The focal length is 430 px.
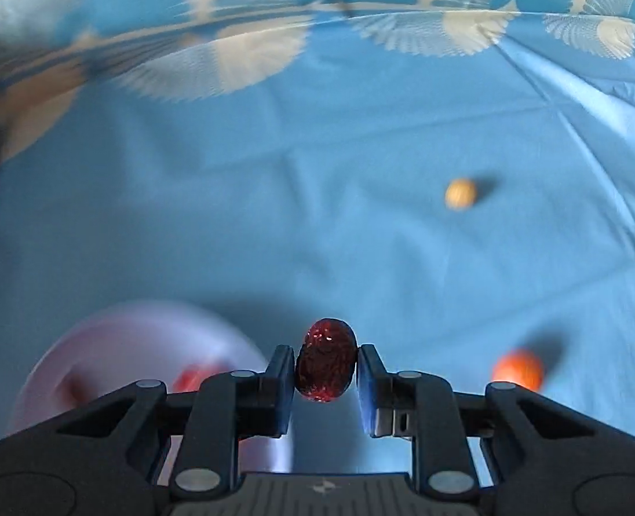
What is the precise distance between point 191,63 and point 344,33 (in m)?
0.190

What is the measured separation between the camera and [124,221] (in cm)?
35.2

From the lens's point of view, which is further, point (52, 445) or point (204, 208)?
point (204, 208)

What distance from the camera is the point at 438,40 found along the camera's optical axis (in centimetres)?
49.0

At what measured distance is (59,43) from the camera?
16.01 inches

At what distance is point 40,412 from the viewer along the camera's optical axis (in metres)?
0.243

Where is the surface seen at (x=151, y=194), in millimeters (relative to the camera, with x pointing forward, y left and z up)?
(367, 150, 57)

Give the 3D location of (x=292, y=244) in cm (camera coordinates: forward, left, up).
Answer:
(34.3, 2.0, 1.1)

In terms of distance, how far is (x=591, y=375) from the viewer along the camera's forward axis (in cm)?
27.5

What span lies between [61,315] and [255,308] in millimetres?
163

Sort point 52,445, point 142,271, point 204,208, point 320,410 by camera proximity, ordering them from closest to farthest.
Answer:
point 52,445
point 320,410
point 142,271
point 204,208

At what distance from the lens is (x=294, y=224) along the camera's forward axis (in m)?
0.352

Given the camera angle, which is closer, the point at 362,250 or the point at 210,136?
the point at 362,250

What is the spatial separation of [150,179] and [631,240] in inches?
18.23

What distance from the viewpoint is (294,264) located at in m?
0.334

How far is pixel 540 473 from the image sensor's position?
0.057 m

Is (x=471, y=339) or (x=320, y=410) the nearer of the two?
(x=320, y=410)

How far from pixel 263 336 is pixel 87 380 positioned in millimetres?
133

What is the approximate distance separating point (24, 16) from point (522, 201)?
0.585m

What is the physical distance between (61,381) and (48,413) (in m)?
0.026

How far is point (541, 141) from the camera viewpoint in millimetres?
403

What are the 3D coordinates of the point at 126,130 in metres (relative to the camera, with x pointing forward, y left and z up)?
(0.409, 0.201, 0.133)

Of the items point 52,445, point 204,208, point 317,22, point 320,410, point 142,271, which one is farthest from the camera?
point 317,22
